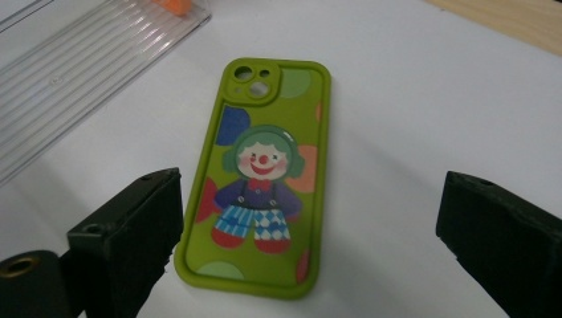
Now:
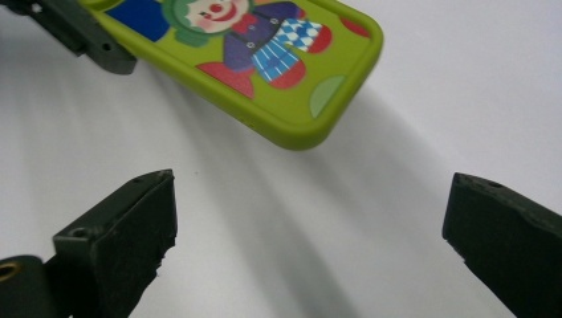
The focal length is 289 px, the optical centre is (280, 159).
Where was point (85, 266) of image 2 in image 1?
on the gripper
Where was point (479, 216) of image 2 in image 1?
on the gripper
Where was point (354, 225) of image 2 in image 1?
out of view
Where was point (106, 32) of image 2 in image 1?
moved
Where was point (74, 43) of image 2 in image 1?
moved
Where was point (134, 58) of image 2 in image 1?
moved
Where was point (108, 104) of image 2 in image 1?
out of view
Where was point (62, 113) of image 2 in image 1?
out of view
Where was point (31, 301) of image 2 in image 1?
on the gripper
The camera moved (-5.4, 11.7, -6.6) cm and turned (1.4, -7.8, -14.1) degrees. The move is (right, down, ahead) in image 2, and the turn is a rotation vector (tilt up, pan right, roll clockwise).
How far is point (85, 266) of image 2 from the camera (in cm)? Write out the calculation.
In image 1: it moves with the camera, so can't triangulate
Depth ≈ 5.5 cm
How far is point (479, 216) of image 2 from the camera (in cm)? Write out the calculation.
In image 1: it moves with the camera, so can't triangulate
Depth ≈ 7.7 cm
